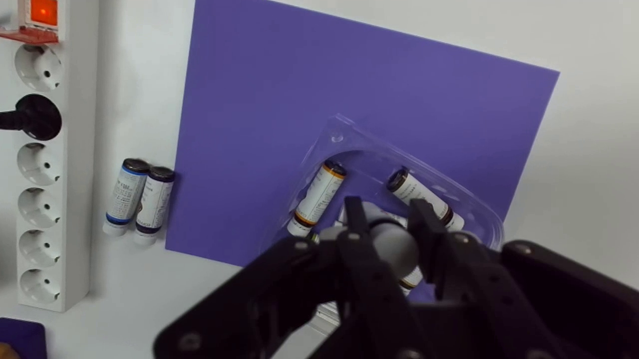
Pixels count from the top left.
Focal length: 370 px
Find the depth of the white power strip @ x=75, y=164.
336 millimeters
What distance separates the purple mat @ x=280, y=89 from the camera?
335 millimeters
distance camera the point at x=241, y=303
93 millimeters
